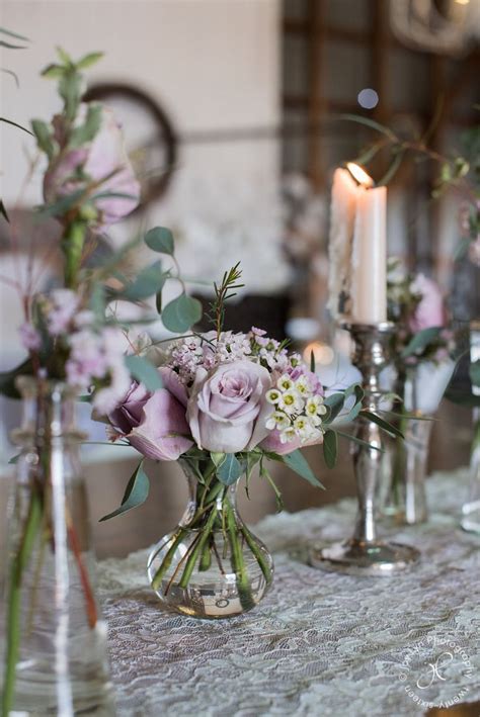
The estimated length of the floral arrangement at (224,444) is 8.5 inches.
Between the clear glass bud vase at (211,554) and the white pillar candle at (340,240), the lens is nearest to the clear glass bud vase.
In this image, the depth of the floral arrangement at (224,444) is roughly 32.8 inches.
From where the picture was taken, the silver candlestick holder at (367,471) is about 40.2 inches away.
